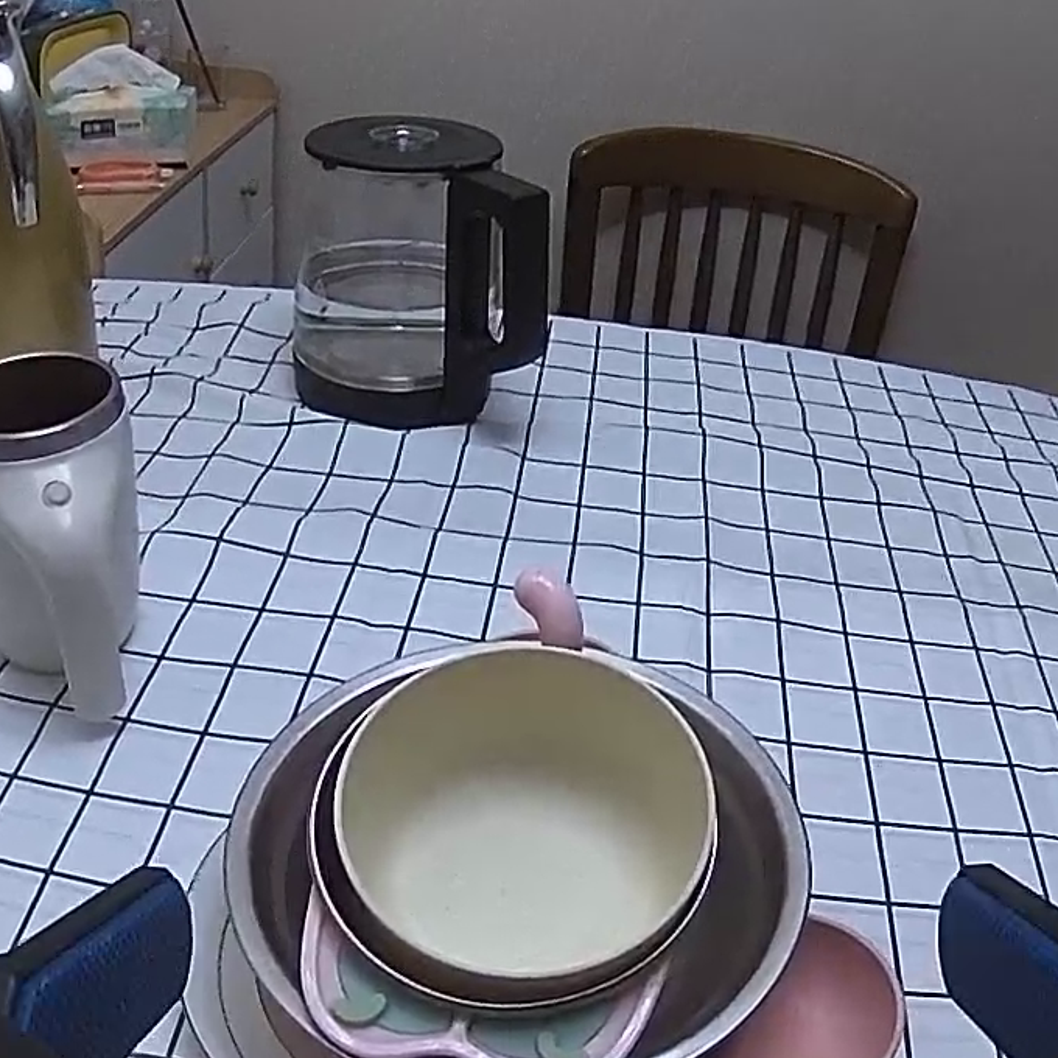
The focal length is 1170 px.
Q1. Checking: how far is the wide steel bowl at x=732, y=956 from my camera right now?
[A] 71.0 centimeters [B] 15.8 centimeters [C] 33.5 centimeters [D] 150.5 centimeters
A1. C

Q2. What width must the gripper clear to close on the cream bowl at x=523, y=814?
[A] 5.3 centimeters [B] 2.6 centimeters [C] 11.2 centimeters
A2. C

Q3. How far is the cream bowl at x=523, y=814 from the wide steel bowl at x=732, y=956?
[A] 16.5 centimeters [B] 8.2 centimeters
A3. B

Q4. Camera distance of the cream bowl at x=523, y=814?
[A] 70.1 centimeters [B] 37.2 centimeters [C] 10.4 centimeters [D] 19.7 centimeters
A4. B

